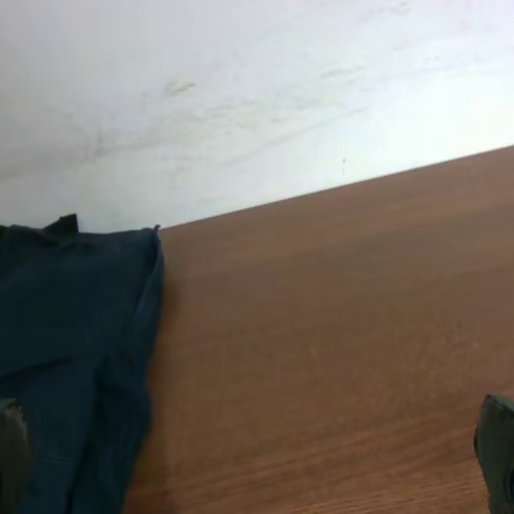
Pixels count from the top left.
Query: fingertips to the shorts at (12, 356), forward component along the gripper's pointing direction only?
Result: About 20.6cm.
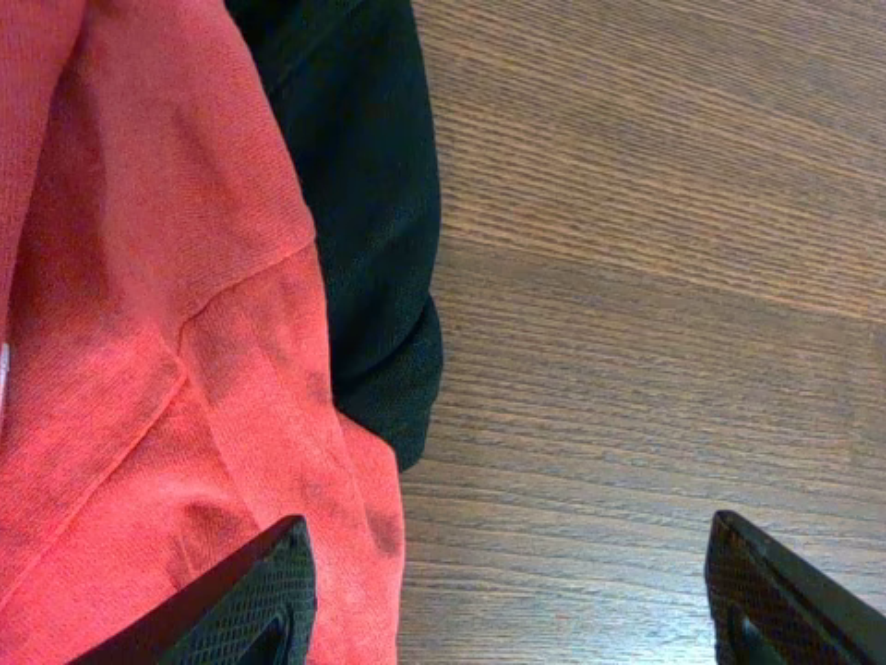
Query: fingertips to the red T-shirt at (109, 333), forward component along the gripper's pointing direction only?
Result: About 4.8cm.
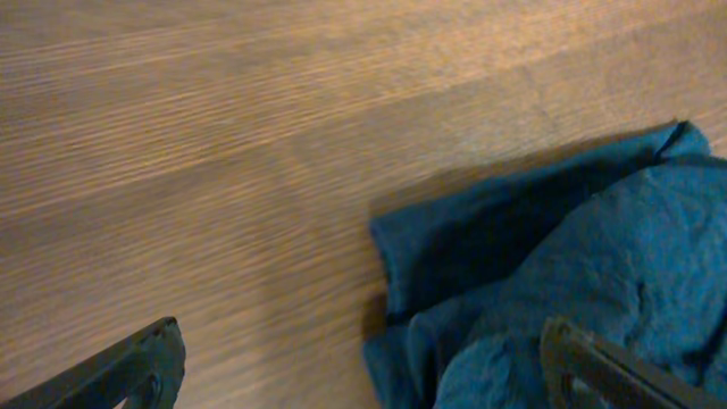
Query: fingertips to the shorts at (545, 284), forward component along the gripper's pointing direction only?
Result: About 4.9cm.
